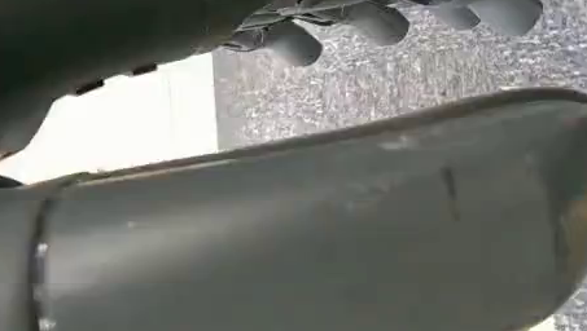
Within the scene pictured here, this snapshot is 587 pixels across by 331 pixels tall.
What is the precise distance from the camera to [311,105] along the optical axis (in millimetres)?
1164

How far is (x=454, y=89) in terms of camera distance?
818 mm

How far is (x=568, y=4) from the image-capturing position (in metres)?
0.64

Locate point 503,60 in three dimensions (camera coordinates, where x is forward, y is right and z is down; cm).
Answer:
(73.4, 29.0, -14.7)

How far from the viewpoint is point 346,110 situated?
3.472 feet

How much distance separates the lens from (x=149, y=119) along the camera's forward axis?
151.1 centimetres

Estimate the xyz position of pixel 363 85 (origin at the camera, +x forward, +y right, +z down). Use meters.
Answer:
(1.005, 0.130, -0.145)

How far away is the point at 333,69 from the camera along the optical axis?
108.0 centimetres

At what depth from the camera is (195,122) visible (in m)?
1.56

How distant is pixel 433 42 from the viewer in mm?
841

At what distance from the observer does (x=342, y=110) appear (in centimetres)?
107.0
